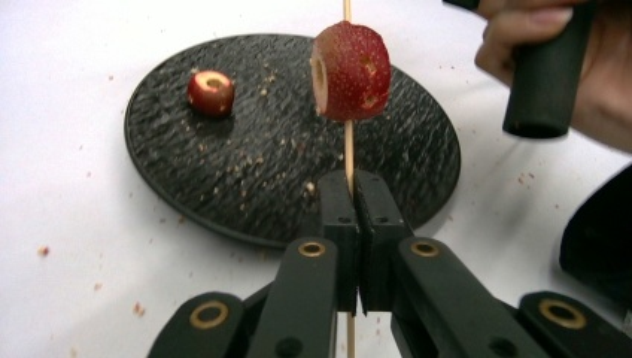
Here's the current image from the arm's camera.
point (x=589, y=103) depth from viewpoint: 13.6 cm.
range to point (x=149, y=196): 17.6 cm.
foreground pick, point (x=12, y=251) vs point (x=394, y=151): Point (x=12, y=251).
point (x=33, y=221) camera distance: 15.6 cm.
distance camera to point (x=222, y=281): 15.1 cm.
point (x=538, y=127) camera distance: 13.3 cm.
